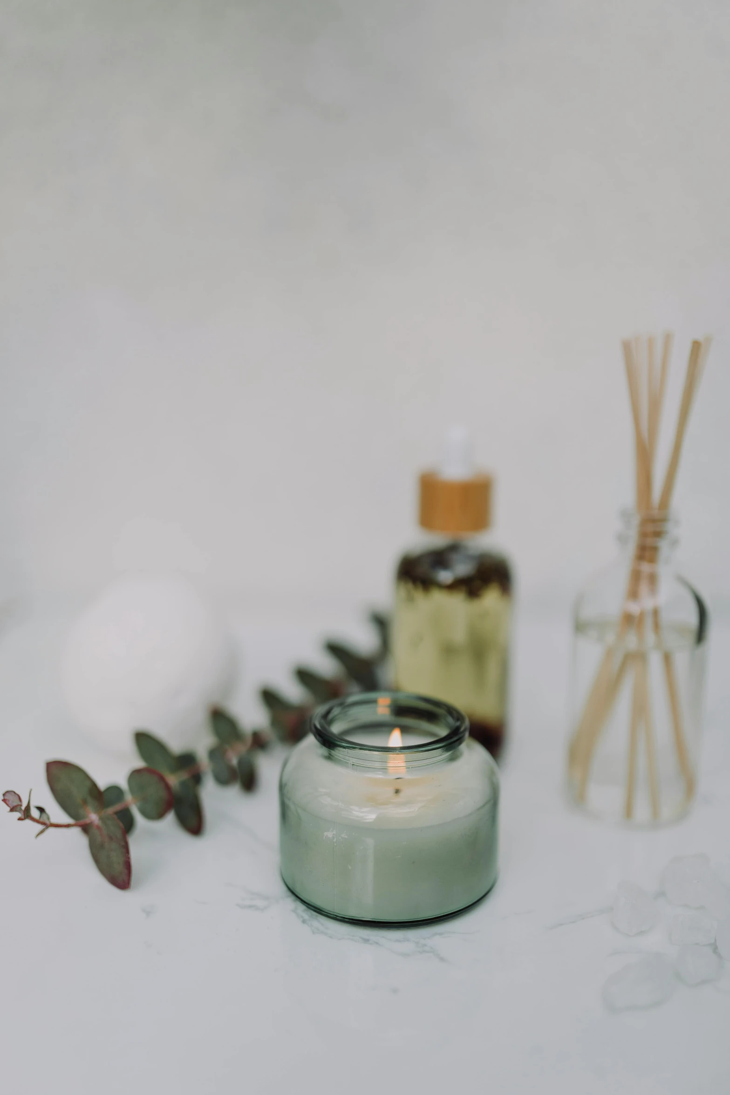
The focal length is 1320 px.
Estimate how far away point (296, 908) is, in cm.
44.3
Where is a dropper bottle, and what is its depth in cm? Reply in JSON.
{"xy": [455, 597], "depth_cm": 52.5}
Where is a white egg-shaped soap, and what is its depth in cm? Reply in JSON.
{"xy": [146, 661], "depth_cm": 51.3}
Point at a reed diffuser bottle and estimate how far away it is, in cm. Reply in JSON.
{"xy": [640, 634], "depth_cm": 48.7}
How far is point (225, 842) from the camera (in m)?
0.48
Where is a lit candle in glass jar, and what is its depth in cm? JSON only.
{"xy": [389, 810], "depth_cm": 42.4}
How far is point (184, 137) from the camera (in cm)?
62.5
